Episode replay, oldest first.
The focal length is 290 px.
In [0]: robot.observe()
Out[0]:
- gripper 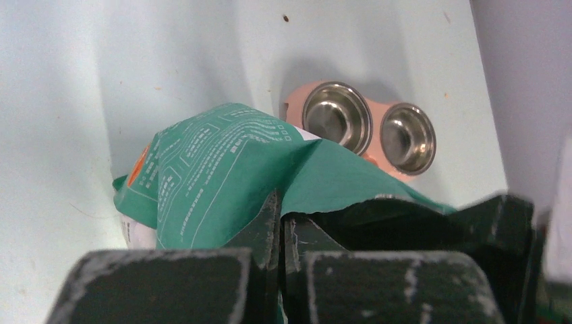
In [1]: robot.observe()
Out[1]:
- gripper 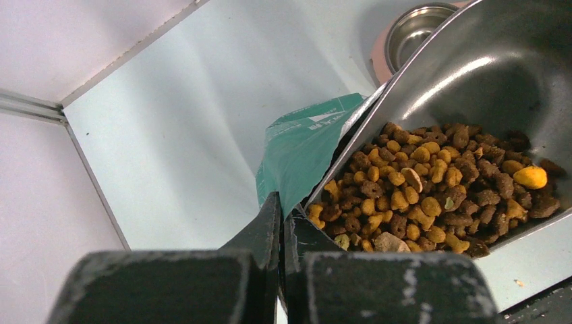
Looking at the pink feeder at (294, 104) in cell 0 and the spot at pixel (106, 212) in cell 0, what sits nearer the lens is the spot at pixel (106, 212) in cell 0.
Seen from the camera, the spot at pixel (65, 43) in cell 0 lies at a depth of 38 centimeters.
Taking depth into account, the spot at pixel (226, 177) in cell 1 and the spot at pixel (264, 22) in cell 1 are 29 centimeters apart.
